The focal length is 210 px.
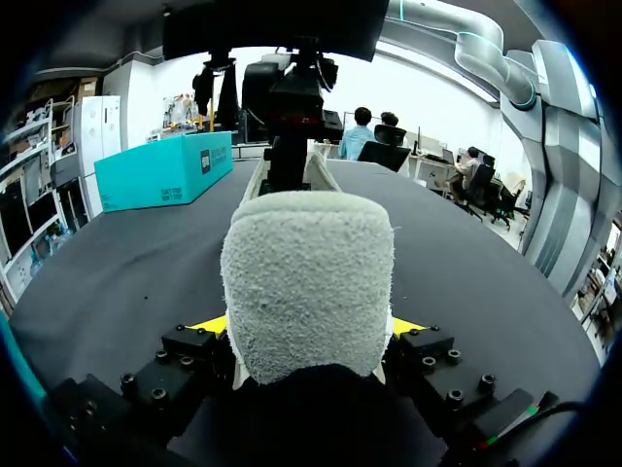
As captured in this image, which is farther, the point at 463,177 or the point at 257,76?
the point at 463,177

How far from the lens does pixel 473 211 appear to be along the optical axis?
8.408 ft

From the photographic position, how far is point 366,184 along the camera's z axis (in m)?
0.55

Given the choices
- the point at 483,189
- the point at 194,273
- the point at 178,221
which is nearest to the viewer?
the point at 194,273

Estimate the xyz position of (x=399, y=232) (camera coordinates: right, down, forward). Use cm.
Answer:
(13.8, -1.0, 29.4)

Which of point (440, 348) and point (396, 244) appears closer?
point (440, 348)

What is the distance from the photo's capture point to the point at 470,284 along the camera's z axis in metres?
0.19

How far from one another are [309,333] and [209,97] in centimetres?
251.5

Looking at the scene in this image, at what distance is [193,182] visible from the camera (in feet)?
1.21

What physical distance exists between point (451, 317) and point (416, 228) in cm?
19.5

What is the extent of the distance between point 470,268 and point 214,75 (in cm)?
264.7

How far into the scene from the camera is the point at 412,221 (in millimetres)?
336

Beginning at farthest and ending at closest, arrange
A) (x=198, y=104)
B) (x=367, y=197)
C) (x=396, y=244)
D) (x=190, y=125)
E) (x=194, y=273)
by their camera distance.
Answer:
(x=190, y=125) > (x=198, y=104) > (x=367, y=197) > (x=396, y=244) > (x=194, y=273)

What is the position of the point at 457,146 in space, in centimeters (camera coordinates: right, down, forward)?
(289.2, -180.2, 295.3)

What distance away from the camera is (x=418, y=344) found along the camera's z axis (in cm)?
5.9

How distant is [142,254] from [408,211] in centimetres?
46.0

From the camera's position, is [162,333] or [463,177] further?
[463,177]

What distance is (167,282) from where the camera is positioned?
0.17 m

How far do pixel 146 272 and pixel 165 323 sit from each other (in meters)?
0.09

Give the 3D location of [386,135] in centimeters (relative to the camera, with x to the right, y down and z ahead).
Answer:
(61.0, -81.6, 140.7)

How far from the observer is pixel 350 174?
2.125 feet

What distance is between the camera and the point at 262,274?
56 mm

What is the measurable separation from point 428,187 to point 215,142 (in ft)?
11.07
